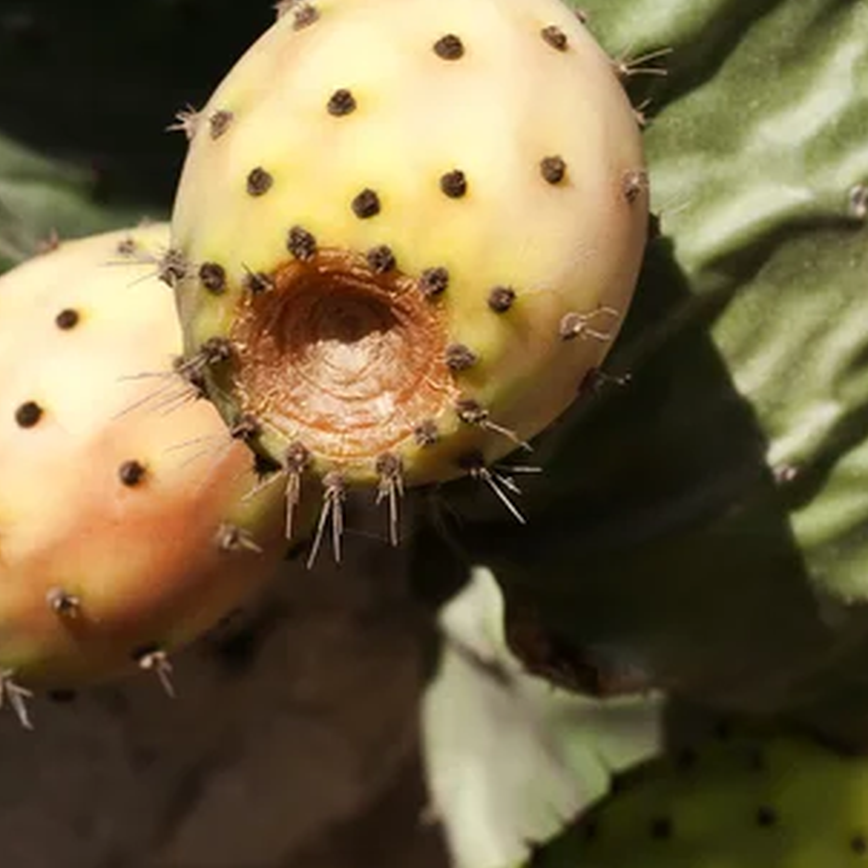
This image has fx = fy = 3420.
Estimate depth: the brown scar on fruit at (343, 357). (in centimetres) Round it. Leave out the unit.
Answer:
37
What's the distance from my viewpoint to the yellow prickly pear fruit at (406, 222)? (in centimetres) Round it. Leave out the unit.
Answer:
36
